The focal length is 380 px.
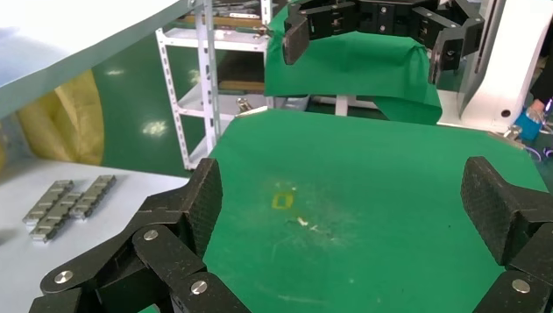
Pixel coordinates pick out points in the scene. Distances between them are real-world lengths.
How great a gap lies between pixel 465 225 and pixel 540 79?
1.594 metres

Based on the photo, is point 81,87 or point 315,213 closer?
point 315,213

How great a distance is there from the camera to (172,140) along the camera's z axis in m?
2.118

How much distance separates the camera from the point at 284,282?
473mm

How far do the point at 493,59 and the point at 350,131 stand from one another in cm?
127.8

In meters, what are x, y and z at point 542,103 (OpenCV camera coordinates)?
(1.309, -0.262, 1.736)

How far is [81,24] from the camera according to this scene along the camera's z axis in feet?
1.458

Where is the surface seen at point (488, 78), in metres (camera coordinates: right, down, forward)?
(0.994, -0.366, 1.681)

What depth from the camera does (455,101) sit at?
2041mm

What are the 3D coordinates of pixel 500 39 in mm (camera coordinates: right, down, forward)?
(993, -521, 1576)

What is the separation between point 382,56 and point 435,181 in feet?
2.687

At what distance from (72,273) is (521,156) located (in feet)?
2.550

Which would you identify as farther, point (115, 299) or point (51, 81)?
point (51, 81)

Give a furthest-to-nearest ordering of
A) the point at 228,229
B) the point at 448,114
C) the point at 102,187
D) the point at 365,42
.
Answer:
the point at 448,114, the point at 365,42, the point at 102,187, the point at 228,229

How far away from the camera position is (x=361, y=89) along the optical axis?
140.6 cm

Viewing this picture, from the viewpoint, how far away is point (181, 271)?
9.7 centimetres

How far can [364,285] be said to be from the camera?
18.40 inches

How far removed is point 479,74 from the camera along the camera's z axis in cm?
173.4

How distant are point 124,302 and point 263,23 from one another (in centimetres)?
143.3

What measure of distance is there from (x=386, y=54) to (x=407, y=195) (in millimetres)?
864

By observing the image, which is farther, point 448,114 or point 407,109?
point 448,114

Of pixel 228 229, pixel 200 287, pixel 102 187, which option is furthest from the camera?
pixel 102 187

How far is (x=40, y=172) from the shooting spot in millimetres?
835
